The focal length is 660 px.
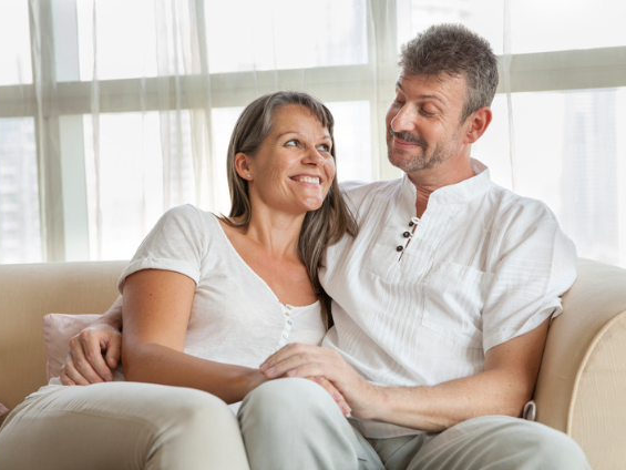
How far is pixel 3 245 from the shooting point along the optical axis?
2.57 meters

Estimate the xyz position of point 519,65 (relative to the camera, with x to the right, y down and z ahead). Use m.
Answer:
(0.72, -0.59, 2.30)

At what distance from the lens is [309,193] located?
1644mm

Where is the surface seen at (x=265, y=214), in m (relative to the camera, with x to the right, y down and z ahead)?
(-0.13, -0.05, 1.72)

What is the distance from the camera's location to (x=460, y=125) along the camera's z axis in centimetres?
169

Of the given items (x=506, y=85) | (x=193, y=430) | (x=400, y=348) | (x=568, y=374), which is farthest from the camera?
(x=506, y=85)

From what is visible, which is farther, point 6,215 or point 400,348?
point 6,215

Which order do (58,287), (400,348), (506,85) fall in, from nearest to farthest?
(400,348), (58,287), (506,85)

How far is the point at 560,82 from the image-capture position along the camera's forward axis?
7.50 feet

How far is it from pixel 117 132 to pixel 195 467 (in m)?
1.79

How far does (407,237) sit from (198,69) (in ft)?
3.95

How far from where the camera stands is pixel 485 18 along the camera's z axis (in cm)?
229

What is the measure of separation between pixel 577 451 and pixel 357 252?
29.2 inches

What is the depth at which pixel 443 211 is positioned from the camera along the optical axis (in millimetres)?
1634

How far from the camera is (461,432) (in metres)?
1.25

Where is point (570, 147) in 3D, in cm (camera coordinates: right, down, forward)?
(89, -30, 228)

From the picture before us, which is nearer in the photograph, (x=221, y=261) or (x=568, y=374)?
(x=568, y=374)

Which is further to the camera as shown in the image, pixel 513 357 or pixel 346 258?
pixel 346 258

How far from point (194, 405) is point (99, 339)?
47cm

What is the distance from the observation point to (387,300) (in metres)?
1.55

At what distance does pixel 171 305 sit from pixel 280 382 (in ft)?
1.39

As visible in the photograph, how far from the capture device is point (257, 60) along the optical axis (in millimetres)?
2413

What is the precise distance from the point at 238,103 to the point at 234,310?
1.14 meters
